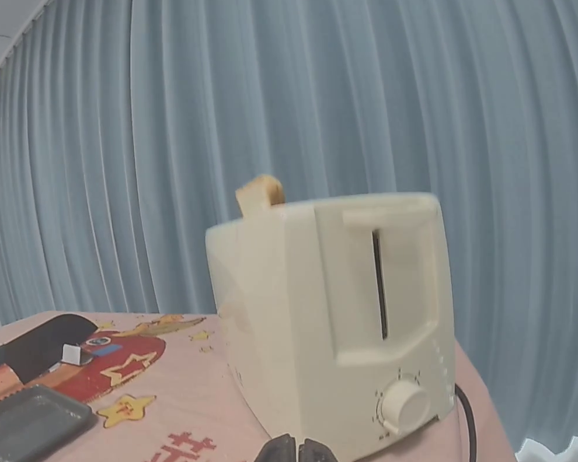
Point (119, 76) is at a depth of 128.9 cm.
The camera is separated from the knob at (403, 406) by 14.1 cm.
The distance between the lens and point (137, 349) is 41.4 cm.
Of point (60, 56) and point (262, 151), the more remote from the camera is point (60, 56).
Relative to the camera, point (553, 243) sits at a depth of 70.5 cm.
